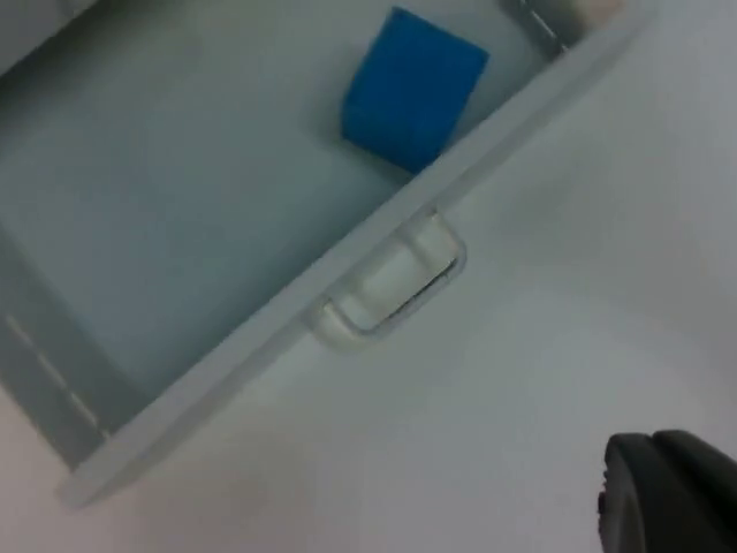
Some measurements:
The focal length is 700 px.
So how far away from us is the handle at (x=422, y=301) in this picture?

Around 0.355 meters

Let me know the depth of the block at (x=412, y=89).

Around 0.328 meters

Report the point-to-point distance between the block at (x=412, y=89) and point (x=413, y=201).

Around 0.064 meters

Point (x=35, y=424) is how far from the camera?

Around 0.351 meters

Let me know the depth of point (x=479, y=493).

Around 0.330 meters

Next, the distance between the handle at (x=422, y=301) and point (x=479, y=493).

Around 0.096 meters

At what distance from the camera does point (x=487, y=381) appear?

Around 0.343 meters

